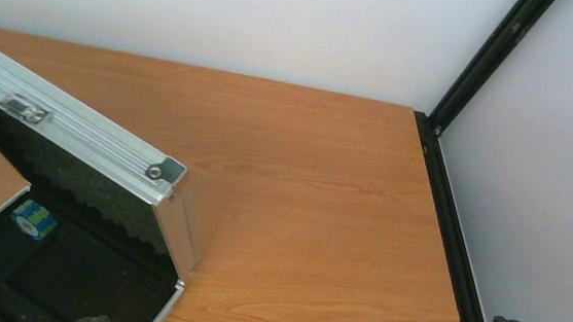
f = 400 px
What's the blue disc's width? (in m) 0.038 metres
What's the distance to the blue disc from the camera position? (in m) 0.404 metres
